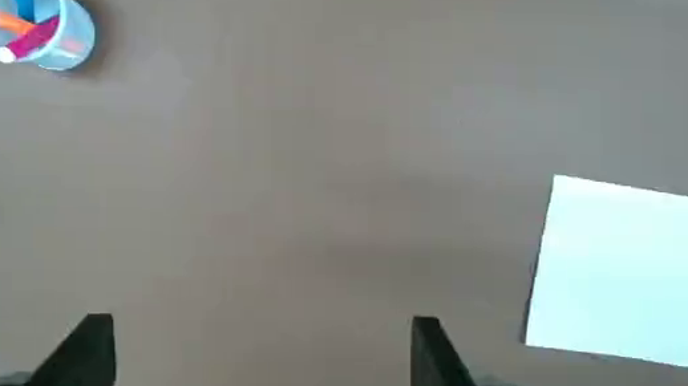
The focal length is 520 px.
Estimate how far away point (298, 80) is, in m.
0.591
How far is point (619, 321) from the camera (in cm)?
63.4
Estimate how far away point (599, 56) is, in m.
0.611
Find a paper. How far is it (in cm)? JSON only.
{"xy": [626, 272], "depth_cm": 63.0}
